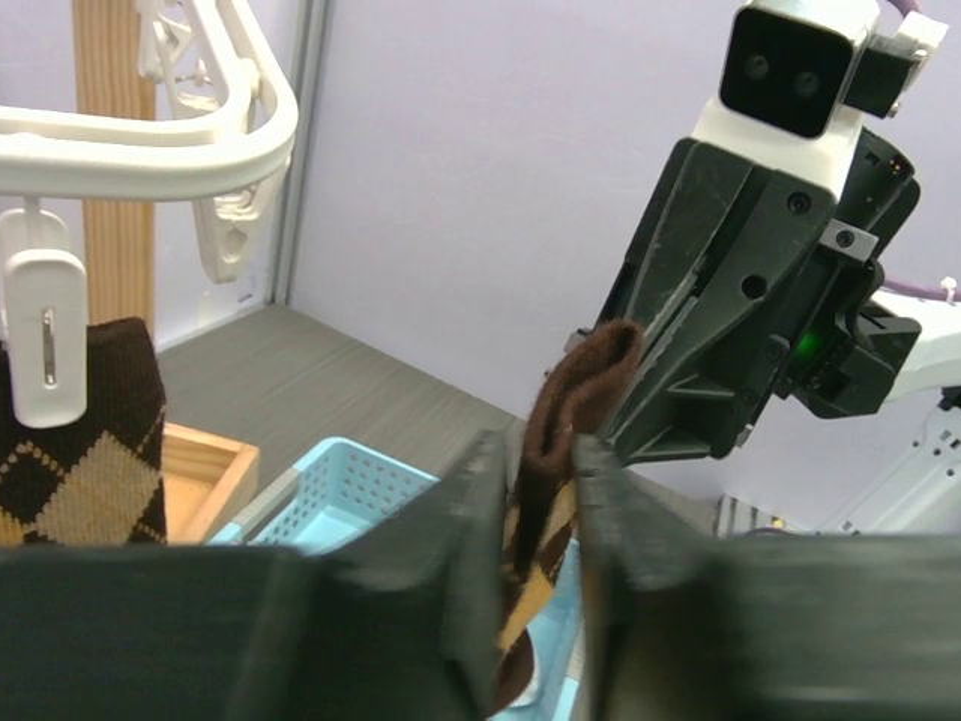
Would a small pan to the right move the brown argyle sock at (17, 484) closer to the edge of the picture?
1) no 2) yes
Answer: 2
If the wrist turned the camera toward the clip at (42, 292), would it be turning right or left?
1) right 2) left
Answer: 2
In a NumPy image array indexed as img[row, col] with row 0 at the top, is the row index of the clip smaller than that of the brown argyle sock at (17, 484)?
1) no 2) yes
Answer: 2
